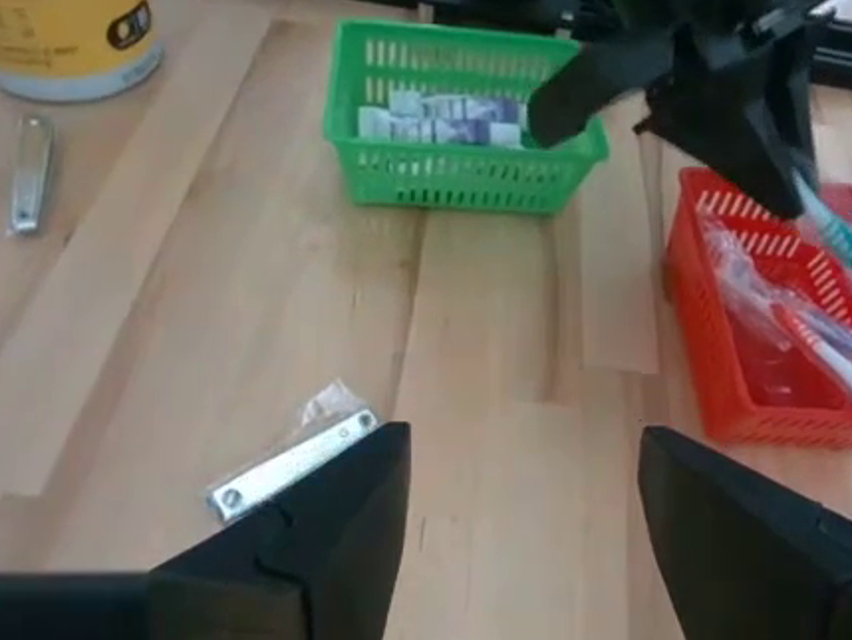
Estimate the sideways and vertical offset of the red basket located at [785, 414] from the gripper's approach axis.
12.2 centimetres right, 7.3 centimetres down.
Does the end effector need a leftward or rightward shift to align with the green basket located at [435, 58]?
Left.
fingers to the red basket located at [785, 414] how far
~21.0 centimetres.
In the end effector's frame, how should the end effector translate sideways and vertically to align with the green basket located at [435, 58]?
3.8 centimetres left, 7.8 centimetres up.
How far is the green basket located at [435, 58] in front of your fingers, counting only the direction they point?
~34.5 centimetres.
